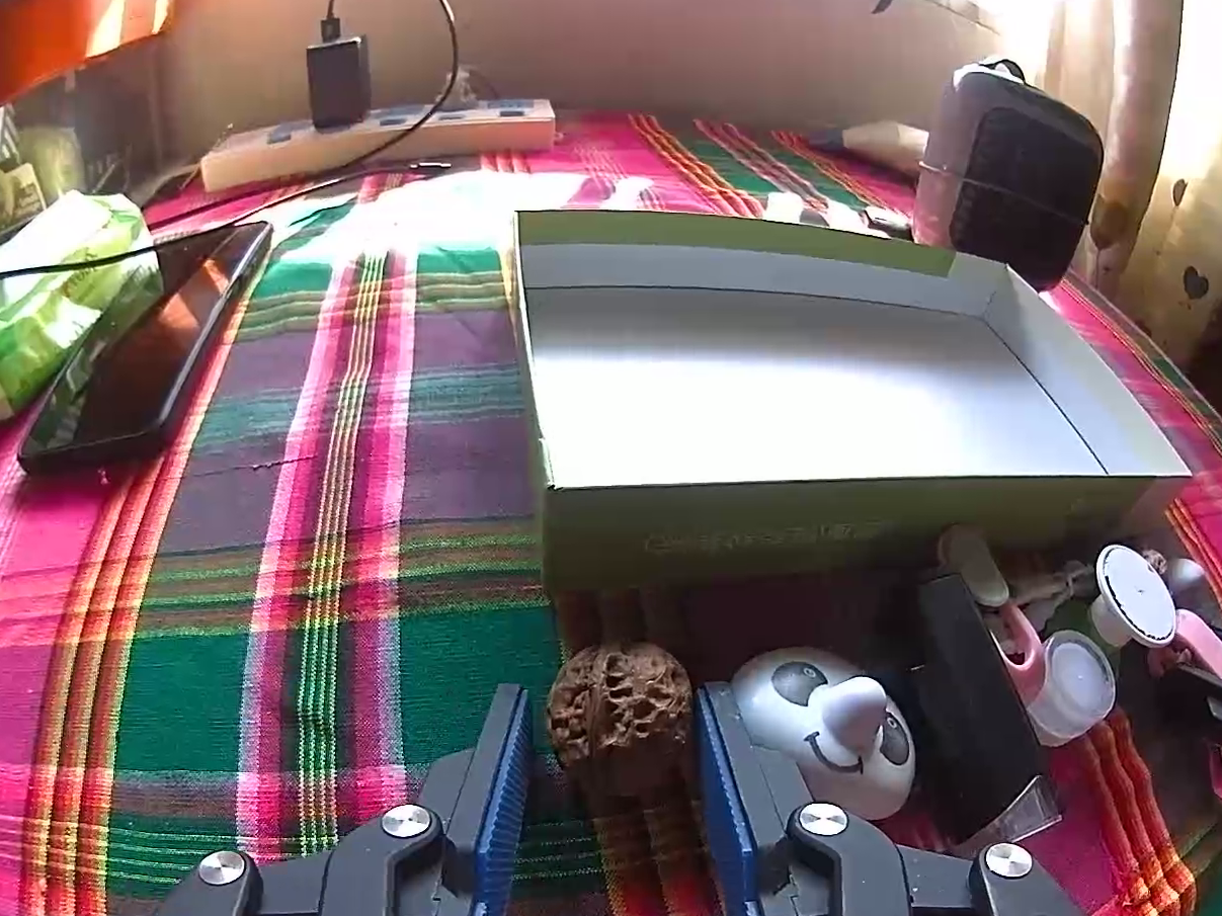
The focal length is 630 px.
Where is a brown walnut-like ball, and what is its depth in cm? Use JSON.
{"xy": [620, 701], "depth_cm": 10.9}
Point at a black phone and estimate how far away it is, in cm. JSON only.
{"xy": [118, 395], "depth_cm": 17.7}
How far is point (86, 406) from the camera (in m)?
0.175
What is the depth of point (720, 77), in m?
0.468
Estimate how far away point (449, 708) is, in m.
0.128
